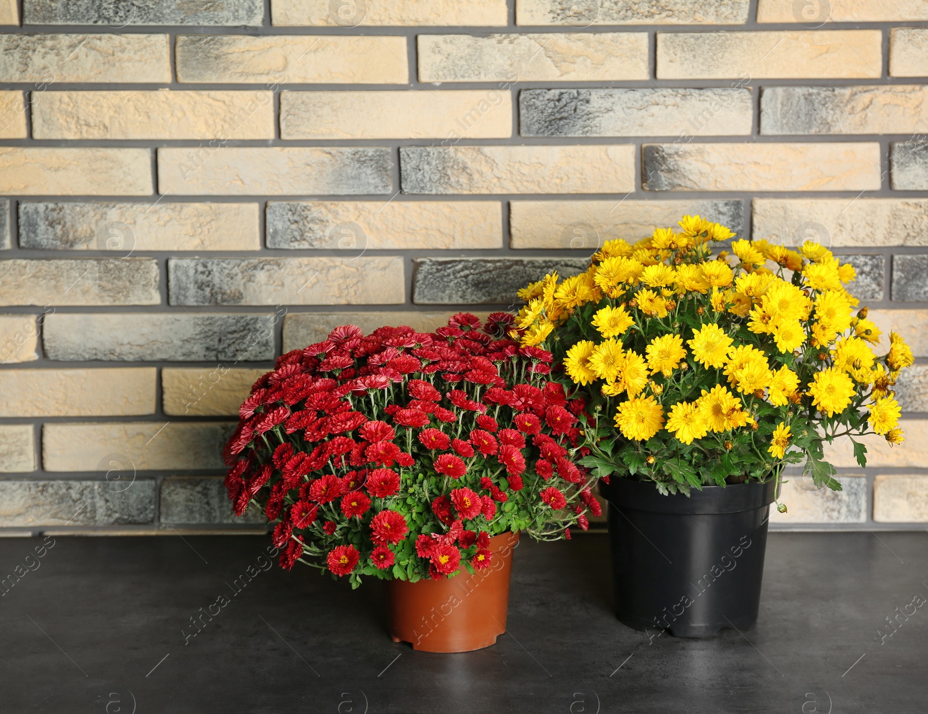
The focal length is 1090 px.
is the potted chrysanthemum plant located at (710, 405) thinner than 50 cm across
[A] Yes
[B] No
A
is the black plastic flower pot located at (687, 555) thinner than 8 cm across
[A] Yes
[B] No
B
